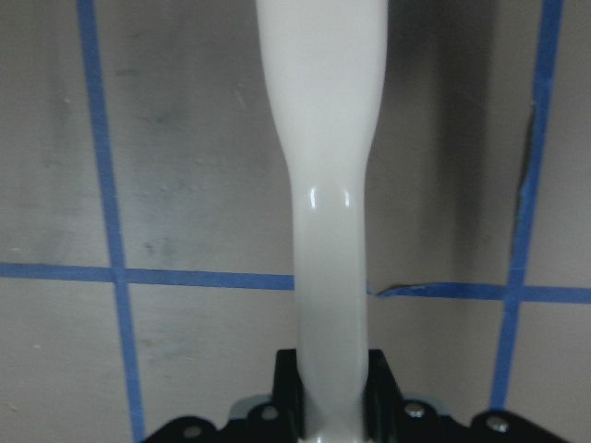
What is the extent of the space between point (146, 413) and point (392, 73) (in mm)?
270

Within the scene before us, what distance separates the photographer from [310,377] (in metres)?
0.134

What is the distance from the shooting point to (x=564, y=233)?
0.236m

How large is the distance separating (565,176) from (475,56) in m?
0.081

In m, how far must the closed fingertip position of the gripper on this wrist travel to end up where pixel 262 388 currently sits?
0.136

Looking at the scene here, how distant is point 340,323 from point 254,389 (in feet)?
0.573

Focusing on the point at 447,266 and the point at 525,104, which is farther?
the point at 447,266

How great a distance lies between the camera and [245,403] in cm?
11.9

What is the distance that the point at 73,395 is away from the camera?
29.7 centimetres

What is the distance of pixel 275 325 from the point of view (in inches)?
10.56

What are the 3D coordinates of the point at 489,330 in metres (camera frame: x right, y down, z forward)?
(0.116, 0.065, 0.257)

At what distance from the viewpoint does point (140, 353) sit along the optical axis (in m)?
0.282

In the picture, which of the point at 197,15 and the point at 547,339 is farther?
the point at 547,339

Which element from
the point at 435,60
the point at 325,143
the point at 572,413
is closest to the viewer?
the point at 325,143

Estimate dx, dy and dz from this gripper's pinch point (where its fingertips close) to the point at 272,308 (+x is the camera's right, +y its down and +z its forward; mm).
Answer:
(-27, -5, 105)

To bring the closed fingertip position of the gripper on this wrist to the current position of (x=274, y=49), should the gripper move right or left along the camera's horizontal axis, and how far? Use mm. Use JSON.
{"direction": "left", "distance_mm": 19}

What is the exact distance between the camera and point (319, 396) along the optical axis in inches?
5.23

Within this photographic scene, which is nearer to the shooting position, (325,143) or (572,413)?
(325,143)

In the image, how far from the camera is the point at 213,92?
232 millimetres

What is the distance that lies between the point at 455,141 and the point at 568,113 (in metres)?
0.057

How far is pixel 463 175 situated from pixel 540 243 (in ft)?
0.196

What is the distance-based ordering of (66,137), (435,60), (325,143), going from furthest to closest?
(66,137)
(435,60)
(325,143)

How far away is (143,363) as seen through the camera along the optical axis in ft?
0.933

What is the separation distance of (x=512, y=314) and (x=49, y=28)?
306 millimetres

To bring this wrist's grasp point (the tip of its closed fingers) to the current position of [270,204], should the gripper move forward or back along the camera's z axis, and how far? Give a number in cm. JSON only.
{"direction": "forward", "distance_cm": 8.6}

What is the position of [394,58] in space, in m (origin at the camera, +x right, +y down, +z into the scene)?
(0.050, -0.084, 0.219)

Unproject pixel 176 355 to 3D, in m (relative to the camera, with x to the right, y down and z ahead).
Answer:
(-0.078, 0.087, 0.281)
